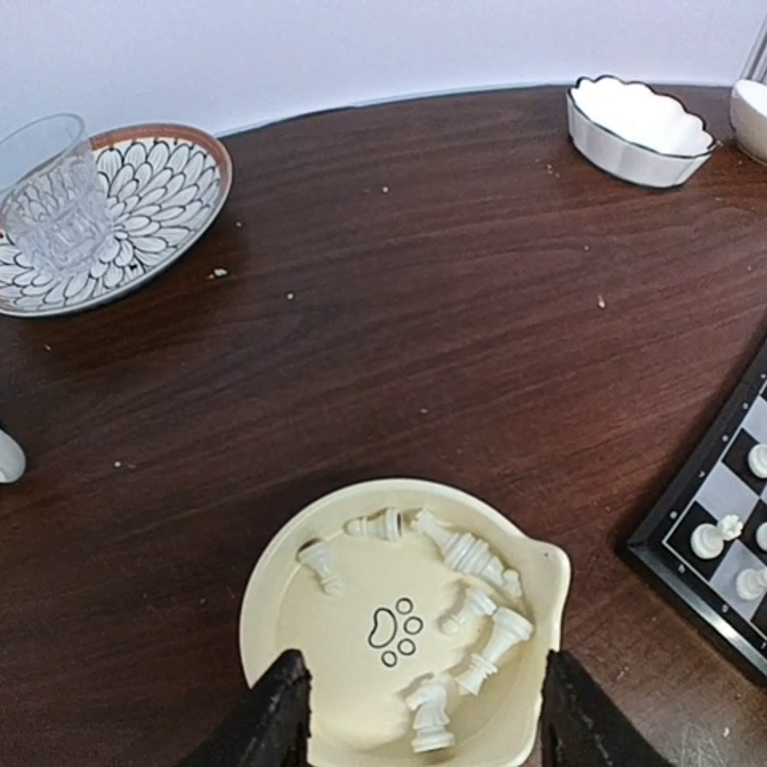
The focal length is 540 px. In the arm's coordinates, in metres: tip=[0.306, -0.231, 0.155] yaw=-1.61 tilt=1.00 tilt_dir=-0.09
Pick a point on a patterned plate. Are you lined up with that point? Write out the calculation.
Patterned plate: at (163, 174)
Spot straight below the gripper: (403, 695)
Error right in the picture ≈ -0.200 m
Error up in the picture ≈ 0.340 m
Picture right, in the arm's axes = (cos(yaw), sin(yaw)) = (cos(-1.61), sin(-1.61)) = (-0.039, -0.999)
Picture up, in the arm's axes = (-sin(yaw), cos(yaw)) = (0.999, -0.039)
Move = error right × picture right + error up × picture up = -0.200 × (-0.039, -0.999) + 0.340 × (0.999, -0.039) = (0.347, 0.187) m
New position = tip + move = (0.306, -0.231) + (0.347, 0.187) = (0.653, -0.044) m
Length of the move = √(0.347² + 0.187²) = 0.394 m
Lined up (within 0.02 m)? 0.394 ≥ 0.02, so no
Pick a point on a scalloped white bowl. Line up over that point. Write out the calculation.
Scalloped white bowl: at (647, 152)
Spot straight below the gripper: (403, 695)
Error right in the picture ≈ 0.182 m
Error up in the picture ≈ 0.364 m
Picture right, in the arm's axes = (cos(yaw), sin(yaw)) = (cos(-1.61), sin(-1.61)) = (-0.039, -0.999)
Picture up, in the arm's axes = (-sin(yaw), cos(yaw)) = (0.999, -0.039)
Move = error right × picture right + error up × picture up = 0.182 × (-0.039, -0.999) + 0.364 × (0.999, -0.039) = (0.357, -0.196) m
New position = tip + move = (0.306, -0.231) + (0.357, -0.196) = (0.663, -0.427) m
Length of the move = √(0.357² + (-0.196)²) = 0.407 m
Lined up before moving (within 0.02 m)? 0.407 ≥ 0.02, so no
